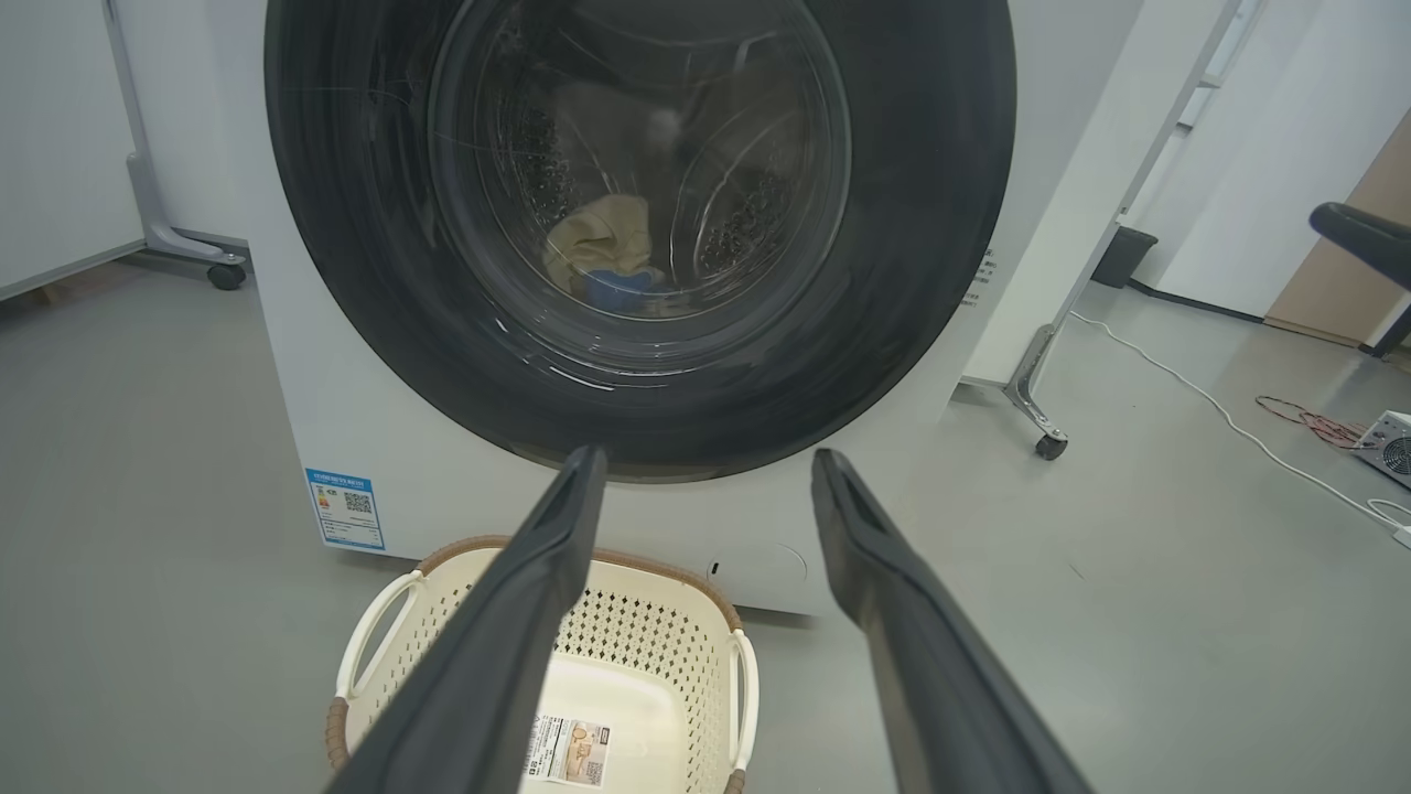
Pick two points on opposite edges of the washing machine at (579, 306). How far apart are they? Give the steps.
Physical span ≈ 53.7 cm
Edges: (262, 306), (960, 306)
Span in the image = 960 − 262 = 698 px
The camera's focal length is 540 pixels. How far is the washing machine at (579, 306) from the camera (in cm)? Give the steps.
Depth = focal length × physical span ÷ span in the image = 540 × 53.7 ÷ 698 = 41.5 cm
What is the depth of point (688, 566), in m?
0.58
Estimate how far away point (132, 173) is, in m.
0.89
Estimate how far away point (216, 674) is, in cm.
46.5
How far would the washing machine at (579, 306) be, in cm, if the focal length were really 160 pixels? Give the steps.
Depth = focal length × physical span ÷ span in the image = 160 × 53.7 ÷ 698 = 12.3 cm
